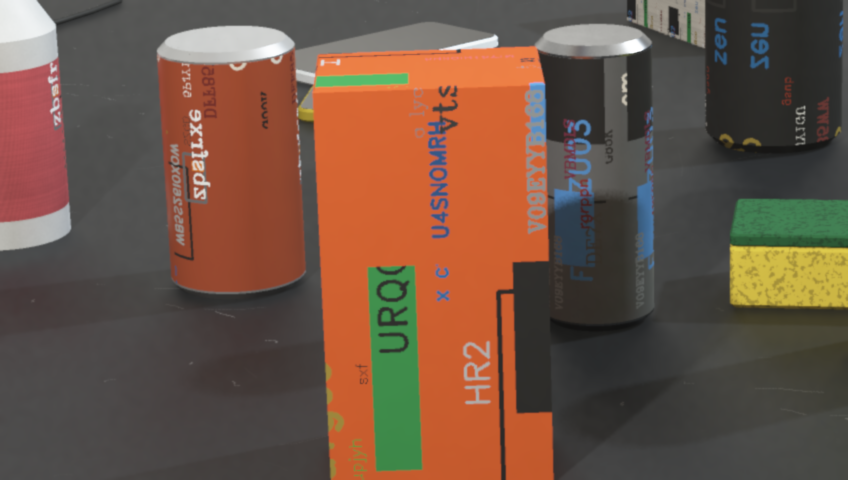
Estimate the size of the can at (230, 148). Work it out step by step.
Physical span ≈ 13.3 cm
Edge pixels: (224, 26), (239, 298)
Span in pixels = √((239 − 224)² + (298 − 26)²) = 272 px
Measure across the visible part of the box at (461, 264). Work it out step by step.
Physical span ≈ 8.7 cm
Edge pixels: (321, 268), (548, 263)
Span in pixels = √((548 − 321)² + (268 − 263)²) = 227 px
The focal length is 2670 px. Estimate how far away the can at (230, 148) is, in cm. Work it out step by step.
Depth = focal length × physical span / span in pixels = 2670 × 13.3 / 272 = 130.6 cm
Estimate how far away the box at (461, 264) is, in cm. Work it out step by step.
Depth = focal length × physical span / span in pixels = 2670 × 8.7 / 227 = 102.3 cm
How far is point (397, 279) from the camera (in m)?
1.024
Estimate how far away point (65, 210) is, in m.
1.401
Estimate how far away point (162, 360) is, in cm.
120.6
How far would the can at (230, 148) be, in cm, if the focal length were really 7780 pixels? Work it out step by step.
Depth = focal length × physical span / span in pixels = 7780 × 13.3 / 272 = 380.4 cm
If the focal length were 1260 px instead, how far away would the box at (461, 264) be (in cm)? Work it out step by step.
Depth = focal length × physical span / span in pixels = 1260 × 8.7 / 227 = 48.3 cm
